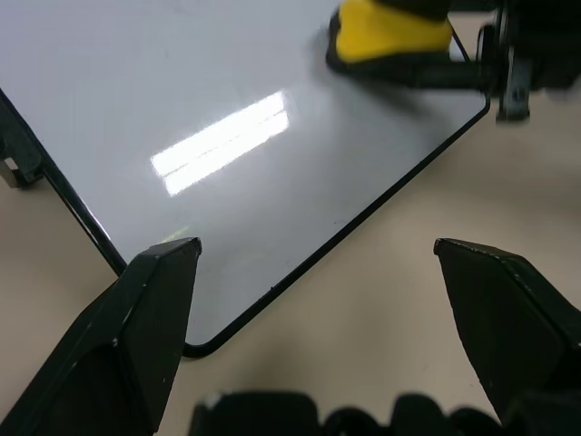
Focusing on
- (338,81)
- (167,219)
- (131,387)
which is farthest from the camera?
(338,81)

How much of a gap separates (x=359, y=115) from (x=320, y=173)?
42 mm

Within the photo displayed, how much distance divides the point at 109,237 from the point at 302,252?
0.078 meters

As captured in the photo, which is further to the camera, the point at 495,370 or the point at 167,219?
the point at 167,219

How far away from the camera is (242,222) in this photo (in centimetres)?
14.9

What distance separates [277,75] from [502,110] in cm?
10.3

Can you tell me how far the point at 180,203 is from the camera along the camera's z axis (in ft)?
0.453

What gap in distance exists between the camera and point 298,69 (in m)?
0.176

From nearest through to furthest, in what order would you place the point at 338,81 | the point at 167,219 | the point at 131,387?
the point at 131,387, the point at 167,219, the point at 338,81

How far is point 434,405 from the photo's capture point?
5.8 centimetres

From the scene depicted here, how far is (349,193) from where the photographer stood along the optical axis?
17.9 centimetres

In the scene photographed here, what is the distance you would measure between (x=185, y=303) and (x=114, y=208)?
0.056 m

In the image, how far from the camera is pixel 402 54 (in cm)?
17.7

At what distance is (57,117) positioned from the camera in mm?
122

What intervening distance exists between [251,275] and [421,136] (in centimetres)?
13.1

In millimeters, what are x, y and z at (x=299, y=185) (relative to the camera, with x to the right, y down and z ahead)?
(4, -15, 166)

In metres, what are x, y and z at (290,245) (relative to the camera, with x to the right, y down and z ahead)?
(0.000, 0.012, 0.158)

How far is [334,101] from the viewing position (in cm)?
18.3

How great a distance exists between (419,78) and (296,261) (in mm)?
111

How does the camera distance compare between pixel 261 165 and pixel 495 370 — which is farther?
pixel 261 165

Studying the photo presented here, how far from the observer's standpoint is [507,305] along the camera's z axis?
2.80 inches

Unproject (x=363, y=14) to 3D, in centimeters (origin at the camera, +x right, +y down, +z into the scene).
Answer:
(3.6, -10.3, 17.7)

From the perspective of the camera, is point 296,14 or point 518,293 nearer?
point 518,293
